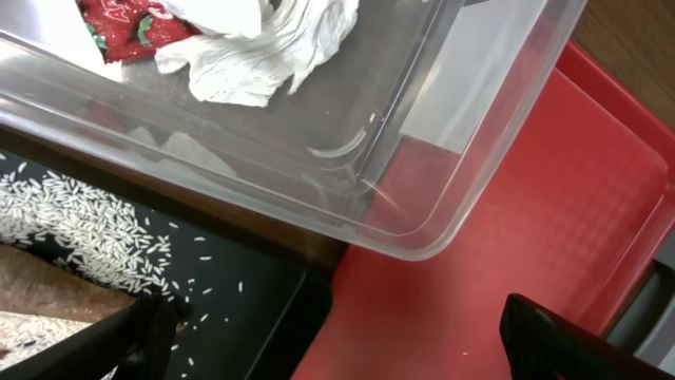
| distance to pixel <625, 240> minus distance to pixel <253, 276> (centimetres) | 9.3 |
| the wrapper seen at <120, 21> camera distance (centimetres) | 17.2 |
| dist the wrapper seen at <120, 21> to pixel <219, 309> (centimetres) | 18.6 |
| pixel <133, 253> to pixel <404, 131> dist (centimetres) | 19.3 |
| pixel <108, 52> camera range (centimetres) | 17.2 |
| depth to pixel <404, 131> (centimetres) | 23.0 |
